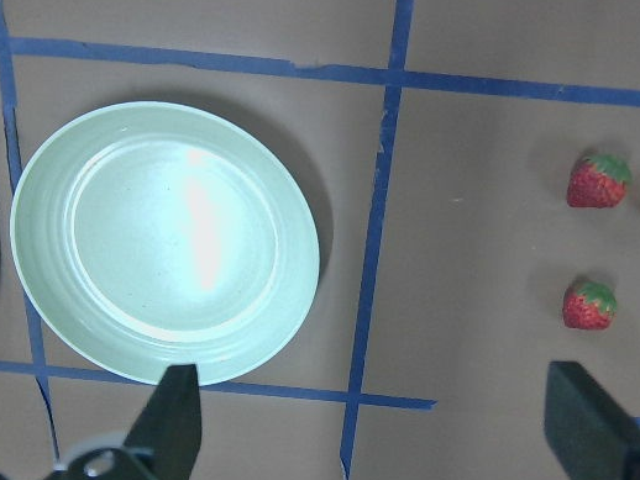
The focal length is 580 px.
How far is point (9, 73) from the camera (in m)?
0.35
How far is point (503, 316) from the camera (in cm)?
40.5
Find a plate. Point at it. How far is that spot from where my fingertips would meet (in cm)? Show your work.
Where the fingertips would meet: pixel (370, 377), depth ≈ 15.9 cm
Plate: pixel (164, 233), depth ≈ 38.3 cm
Forward = object depth − fingertip depth = 38.3 − 15.9 = 22.4 cm
Right of the fingertips ≈ -12.1 cm
Down from the fingertips ≈ -4.1 cm
Distance = √(forward² + right² + down²) = √(22.4² + (-12.1)² + (-4.1)²) = 25.8 cm
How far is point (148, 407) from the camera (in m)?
0.12
